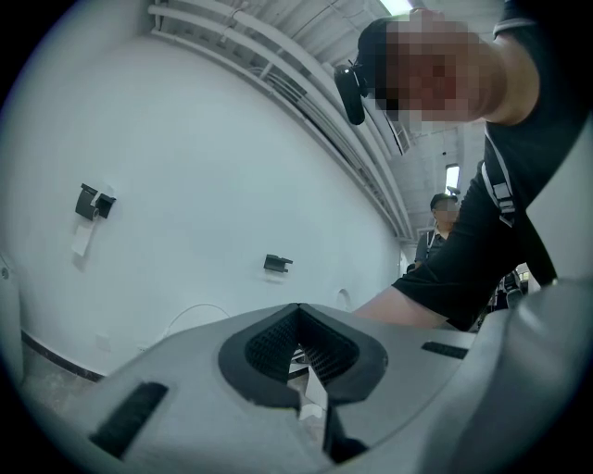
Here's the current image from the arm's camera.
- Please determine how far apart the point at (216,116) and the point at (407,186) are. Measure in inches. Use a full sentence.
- The straight-line distance between the point at (216,116) and the point at (407,186) is 115.3 in.
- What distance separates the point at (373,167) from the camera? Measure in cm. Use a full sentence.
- The point at (373,167) appears at a camera distance of 159.9 cm.
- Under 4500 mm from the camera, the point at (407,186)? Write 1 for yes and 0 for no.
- 1
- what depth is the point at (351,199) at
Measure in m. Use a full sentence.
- The camera is separated from the point at (351,199) by 1.827 m.
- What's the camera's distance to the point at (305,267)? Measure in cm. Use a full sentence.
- Measured from the camera, the point at (305,267) is 116.8 cm away.
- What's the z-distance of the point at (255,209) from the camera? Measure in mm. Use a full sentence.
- The distance from the camera to the point at (255,209) is 916 mm.
